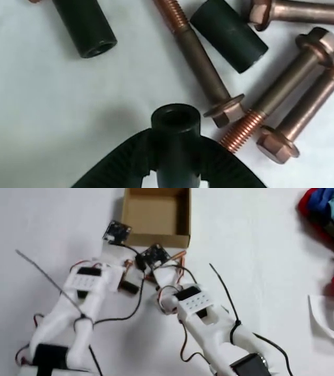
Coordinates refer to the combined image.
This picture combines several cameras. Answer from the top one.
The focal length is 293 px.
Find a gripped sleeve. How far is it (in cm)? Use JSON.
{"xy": [176, 121], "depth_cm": 12.5}
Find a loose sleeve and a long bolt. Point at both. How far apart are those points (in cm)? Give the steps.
Loose sleeve: at (226, 33), depth ≈ 13.3 cm
Long bolt: at (197, 50), depth ≈ 13.9 cm
Gap in the image plane ≈ 1.5 cm
Depth gap = 13.9 − 13.3 = 0.6 cm
Total distance = √(gap in the image plane² + depth gap²) = √(1.5² + 0.6²) = 1.6 cm
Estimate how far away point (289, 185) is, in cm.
14.3
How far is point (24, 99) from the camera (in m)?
0.139
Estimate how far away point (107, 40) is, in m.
0.137
